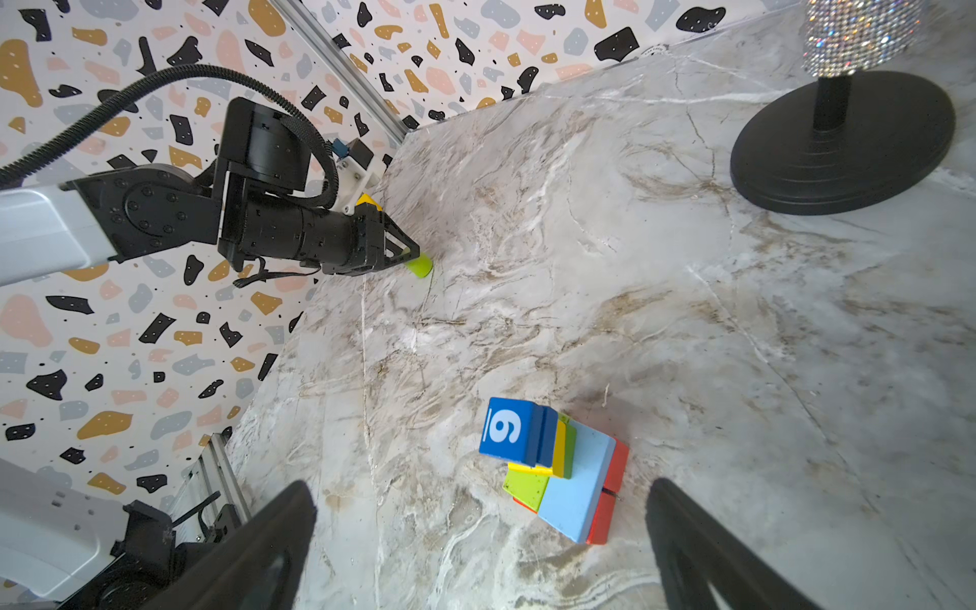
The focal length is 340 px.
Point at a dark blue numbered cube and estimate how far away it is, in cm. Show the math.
Pixel: (513, 420)
Endpoints: (484, 424), (539, 436)
Span in pixels = sqrt((539 - 484)^2 + (436 - 424)^2) = 56 px
Physical span ≈ 3.2 cm
Depth = focal length * physical span / span in pixels = 340 * 3.2 / 56 = 19.4 cm
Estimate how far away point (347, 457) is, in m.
0.412
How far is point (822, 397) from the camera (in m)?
0.198
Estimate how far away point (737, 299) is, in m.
0.246
